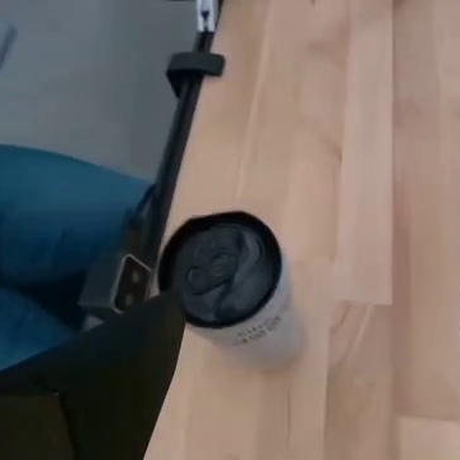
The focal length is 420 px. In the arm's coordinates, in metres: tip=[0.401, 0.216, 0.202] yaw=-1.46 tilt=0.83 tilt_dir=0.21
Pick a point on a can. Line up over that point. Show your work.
Can: pixel (224, 267)
Where the gripper would land: (336, 389)
Error right in the picture ≈ -0.045 m
Error up in the picture ≈ 0.034 m
Picture right, in the arm's axes = (cos(yaw), sin(yaw)) = (cos(-1.46), sin(-1.46)) = (0.111, -0.994)
Picture up, in the arm's axes = (-sin(yaw), cos(yaw)) = (0.994, 0.111)
Move = error right × picture right + error up × picture up = -0.045 × (0.111, -0.994) + 0.034 × (0.994, 0.111) = (0.029, 0.049) m
New position = tip + move = (0.401, 0.216) + (0.029, 0.049) = (0.430, 0.265) m
Distance to move = √(0.029² + 0.049²) = 0.057 m
Lined up already (within 0.02 m)? 0.057 ≥ 0.02, so no
